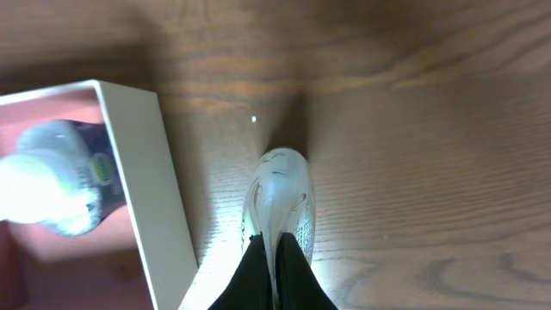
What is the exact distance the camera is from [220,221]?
287mm

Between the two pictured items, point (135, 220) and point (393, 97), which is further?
point (393, 97)

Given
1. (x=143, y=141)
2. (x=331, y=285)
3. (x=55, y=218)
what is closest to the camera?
(x=55, y=218)

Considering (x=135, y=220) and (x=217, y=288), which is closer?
(x=135, y=220)

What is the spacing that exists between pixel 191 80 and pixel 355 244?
233 mm

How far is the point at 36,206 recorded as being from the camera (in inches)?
6.23

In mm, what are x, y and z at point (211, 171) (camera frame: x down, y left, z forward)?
(18, 62, 282)

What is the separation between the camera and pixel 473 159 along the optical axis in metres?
0.27

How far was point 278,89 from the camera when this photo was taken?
271mm

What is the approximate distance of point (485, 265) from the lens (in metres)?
0.28

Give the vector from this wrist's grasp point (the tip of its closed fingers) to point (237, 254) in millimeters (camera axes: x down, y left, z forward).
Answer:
(70, 37, 196)

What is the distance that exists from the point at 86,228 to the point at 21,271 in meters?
0.19

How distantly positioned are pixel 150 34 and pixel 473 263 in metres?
0.40

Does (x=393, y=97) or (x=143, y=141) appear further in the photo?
(x=393, y=97)

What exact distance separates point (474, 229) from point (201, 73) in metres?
0.32

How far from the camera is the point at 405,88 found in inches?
10.54

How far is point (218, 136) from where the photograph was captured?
0.28 m

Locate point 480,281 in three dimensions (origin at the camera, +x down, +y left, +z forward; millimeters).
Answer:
(132, -216, 287)

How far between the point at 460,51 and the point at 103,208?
335 mm

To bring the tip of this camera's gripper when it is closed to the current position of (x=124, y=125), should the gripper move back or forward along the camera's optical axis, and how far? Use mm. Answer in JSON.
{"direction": "forward", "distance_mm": 108}

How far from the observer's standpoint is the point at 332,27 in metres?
0.26

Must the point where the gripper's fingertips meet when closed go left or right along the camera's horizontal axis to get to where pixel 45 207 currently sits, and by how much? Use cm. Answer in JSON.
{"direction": "left", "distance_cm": 13.2}

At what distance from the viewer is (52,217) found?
171 mm

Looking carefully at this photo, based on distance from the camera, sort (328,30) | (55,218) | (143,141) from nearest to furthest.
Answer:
(55,218) < (143,141) < (328,30)

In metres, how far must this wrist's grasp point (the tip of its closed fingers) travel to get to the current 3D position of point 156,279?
0.15

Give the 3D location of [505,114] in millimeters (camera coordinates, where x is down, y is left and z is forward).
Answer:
(-39, -226, 268)

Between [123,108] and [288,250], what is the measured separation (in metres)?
0.18
